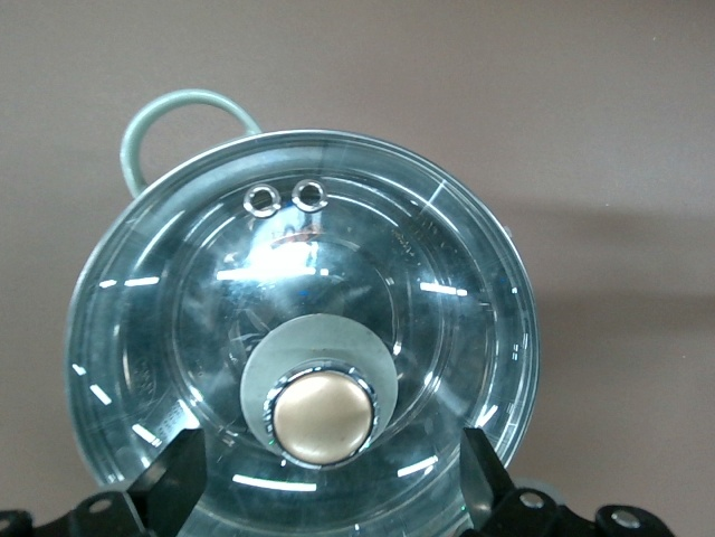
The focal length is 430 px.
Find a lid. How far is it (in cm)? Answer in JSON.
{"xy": [314, 344], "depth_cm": 17.4}
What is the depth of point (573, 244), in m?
0.376
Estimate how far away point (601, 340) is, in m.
0.391
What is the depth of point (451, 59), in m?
0.343
